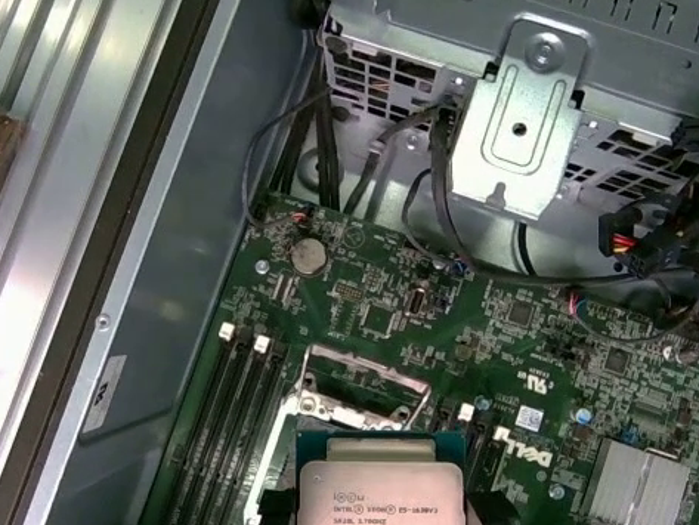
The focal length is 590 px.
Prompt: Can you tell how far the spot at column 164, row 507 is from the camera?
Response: around 319 mm

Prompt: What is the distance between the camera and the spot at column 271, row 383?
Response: around 323 mm

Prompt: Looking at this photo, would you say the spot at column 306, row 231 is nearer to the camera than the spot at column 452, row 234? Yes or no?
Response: no

